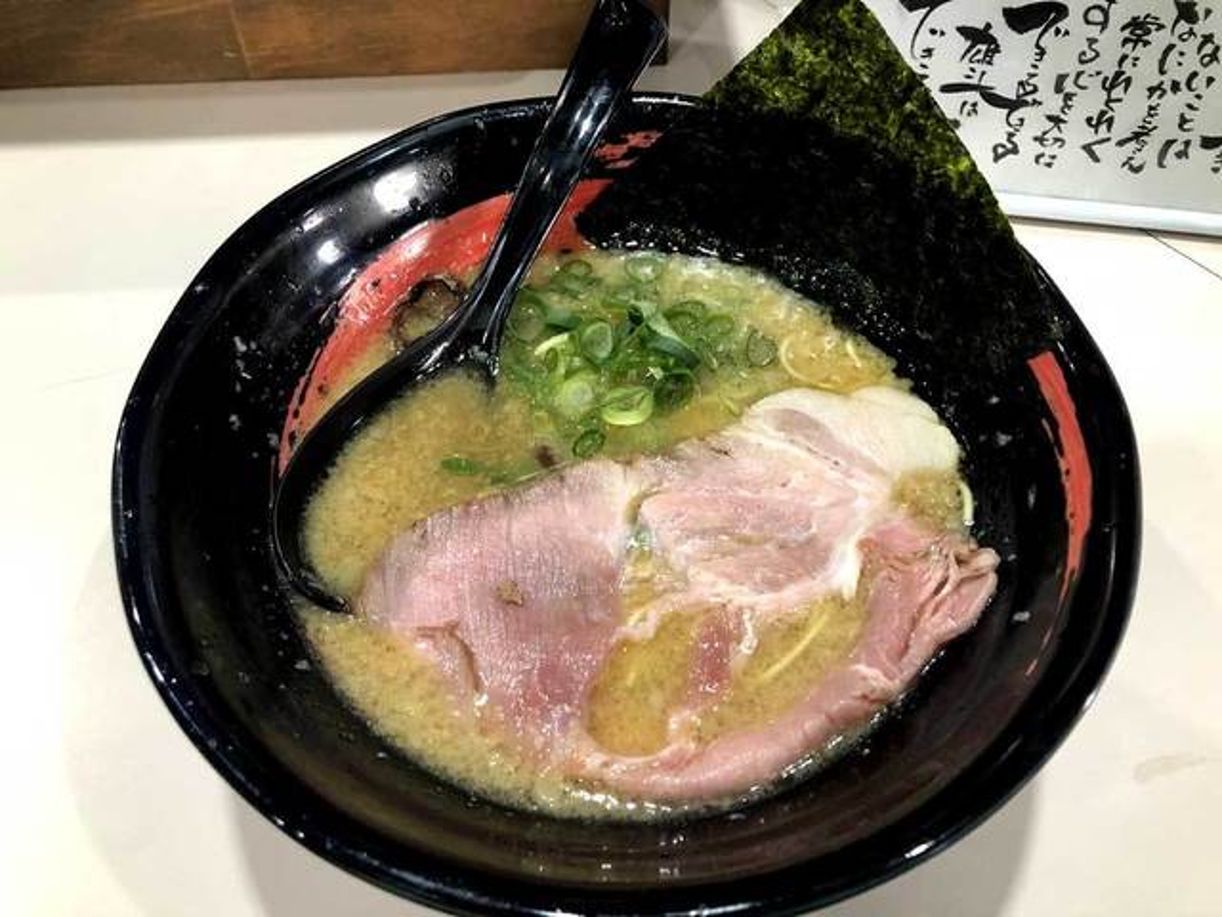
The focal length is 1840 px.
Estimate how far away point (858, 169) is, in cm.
39.5
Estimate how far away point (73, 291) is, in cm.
45.6
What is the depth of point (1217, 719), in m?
0.38
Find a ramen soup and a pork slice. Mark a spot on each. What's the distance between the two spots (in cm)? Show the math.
Ramen soup: pixel (640, 545), depth ≈ 37.0 cm
Pork slice: pixel (715, 556), depth ≈ 36.9 cm
Difference in the image plane ≈ 1.5 cm
Depth difference = 37.0 − 36.9 = 0.1 cm
Distance = √(difference in the image plane² + depth difference²) = √(1.5² + 0.1²) = 1.5 cm
